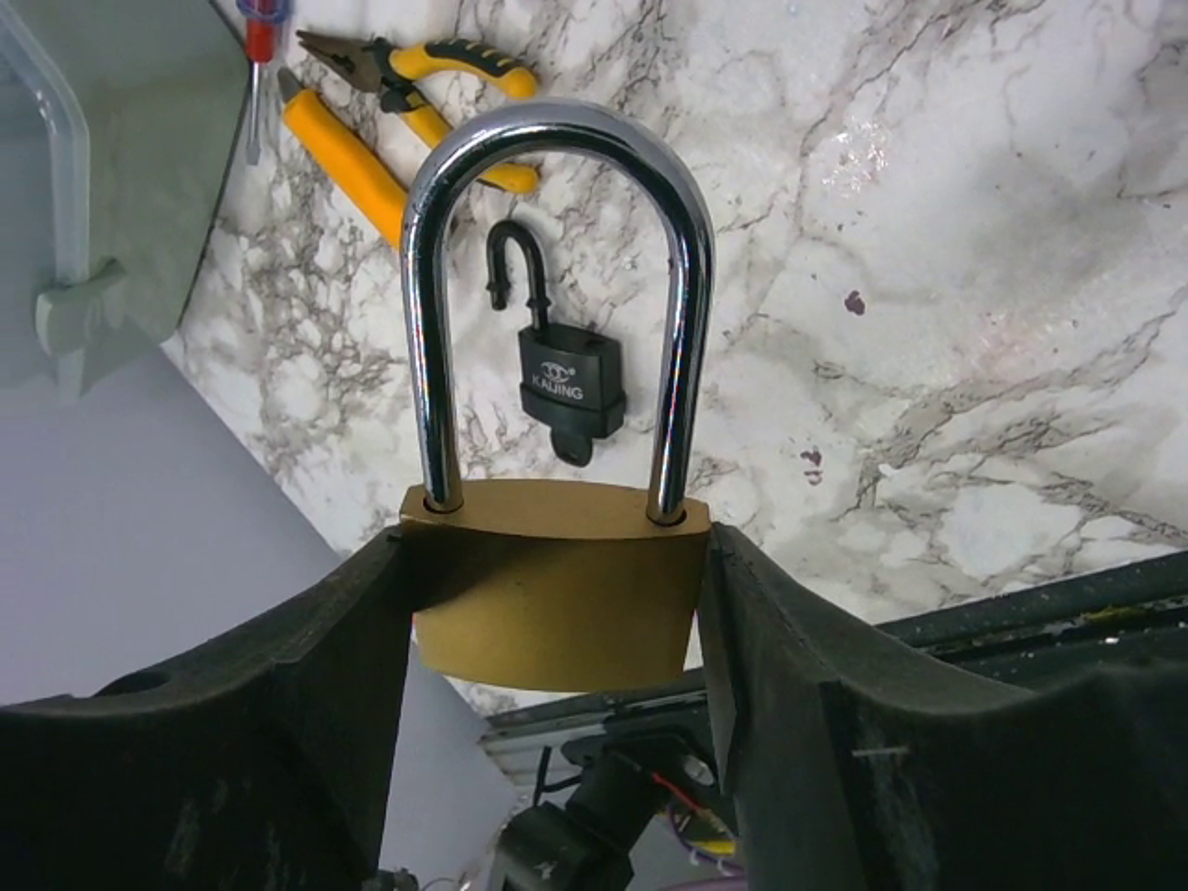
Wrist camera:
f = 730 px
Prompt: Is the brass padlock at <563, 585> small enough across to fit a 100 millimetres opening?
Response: Yes.

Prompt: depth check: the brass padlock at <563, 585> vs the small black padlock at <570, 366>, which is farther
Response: The small black padlock.

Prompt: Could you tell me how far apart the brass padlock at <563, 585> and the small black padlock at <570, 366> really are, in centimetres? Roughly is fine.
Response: Approximately 23 centimetres.

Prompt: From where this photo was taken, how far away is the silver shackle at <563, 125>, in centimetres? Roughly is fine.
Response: Approximately 9 centimetres.

